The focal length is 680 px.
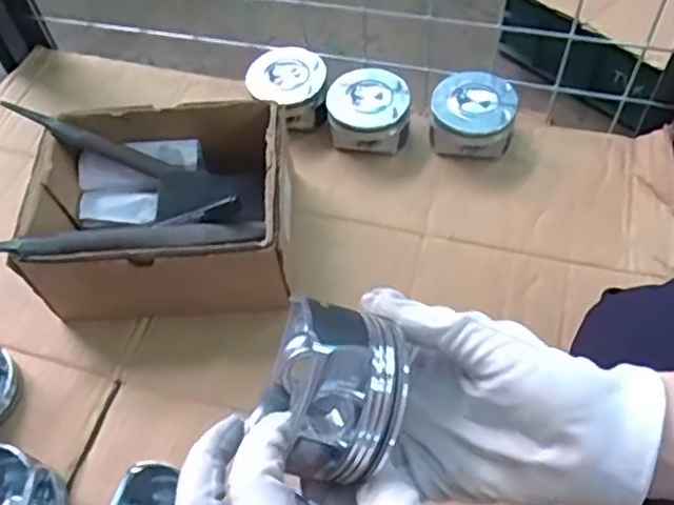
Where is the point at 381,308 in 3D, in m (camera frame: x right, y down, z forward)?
(0.020, 0.026, 0.310)

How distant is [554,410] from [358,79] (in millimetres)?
407

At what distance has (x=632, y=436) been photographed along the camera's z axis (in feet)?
0.943

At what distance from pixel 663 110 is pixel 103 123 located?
1.593 ft

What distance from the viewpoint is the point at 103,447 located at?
50.1 cm

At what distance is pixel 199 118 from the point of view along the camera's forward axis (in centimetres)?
56.1

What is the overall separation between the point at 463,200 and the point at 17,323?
1.286ft

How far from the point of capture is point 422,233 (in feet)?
1.919

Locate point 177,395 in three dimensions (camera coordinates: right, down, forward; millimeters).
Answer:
(-123, 110, 521)

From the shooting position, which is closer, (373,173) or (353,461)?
(353,461)

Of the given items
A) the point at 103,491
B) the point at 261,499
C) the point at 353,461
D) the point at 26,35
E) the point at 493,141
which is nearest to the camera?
the point at 261,499

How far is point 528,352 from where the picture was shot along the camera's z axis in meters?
0.297

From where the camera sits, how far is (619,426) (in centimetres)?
28.8

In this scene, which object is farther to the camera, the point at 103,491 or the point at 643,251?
the point at 643,251

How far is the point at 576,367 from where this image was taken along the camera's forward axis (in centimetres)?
29.9

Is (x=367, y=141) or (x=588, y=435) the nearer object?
(x=588, y=435)

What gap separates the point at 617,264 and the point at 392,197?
0.198 m

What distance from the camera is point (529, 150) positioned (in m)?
0.629

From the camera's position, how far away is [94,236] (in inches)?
19.74

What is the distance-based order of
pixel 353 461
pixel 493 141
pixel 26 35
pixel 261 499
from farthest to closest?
pixel 26 35 > pixel 493 141 > pixel 353 461 > pixel 261 499

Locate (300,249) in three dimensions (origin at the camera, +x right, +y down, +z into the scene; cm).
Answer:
(-3.2, -0.2, 59.0)

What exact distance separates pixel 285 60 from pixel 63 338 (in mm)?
314

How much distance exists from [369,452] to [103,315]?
1.078ft
